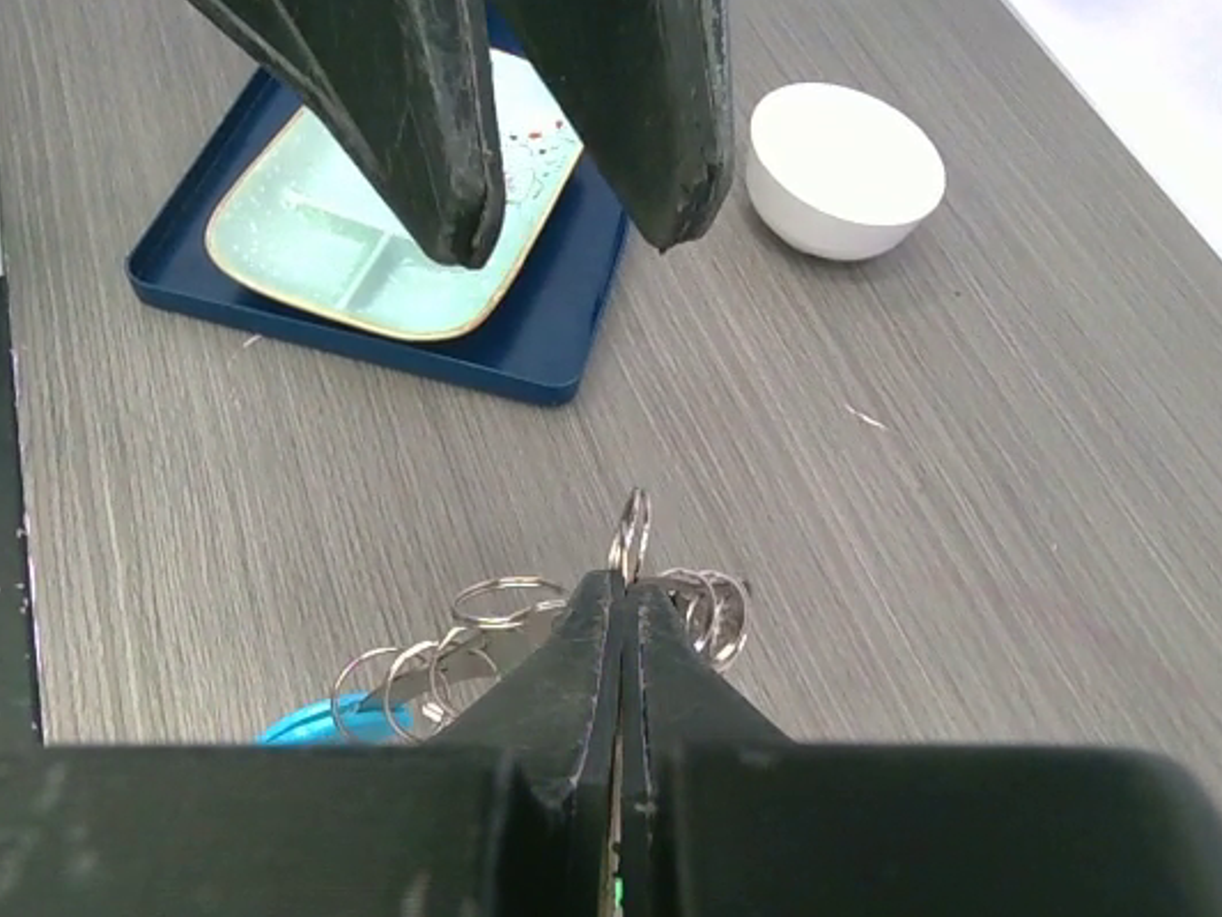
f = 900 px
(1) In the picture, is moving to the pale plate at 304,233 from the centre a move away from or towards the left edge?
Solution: towards
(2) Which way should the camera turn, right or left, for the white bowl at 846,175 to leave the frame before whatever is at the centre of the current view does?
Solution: left
